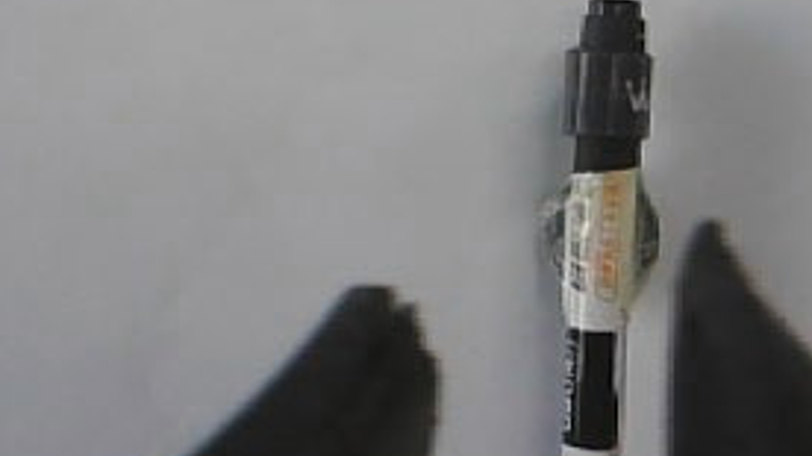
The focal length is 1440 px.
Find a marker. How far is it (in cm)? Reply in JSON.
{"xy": [604, 72], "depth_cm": 34.3}
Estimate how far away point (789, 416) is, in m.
0.100
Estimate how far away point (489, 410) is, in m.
0.374
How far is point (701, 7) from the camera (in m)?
0.371
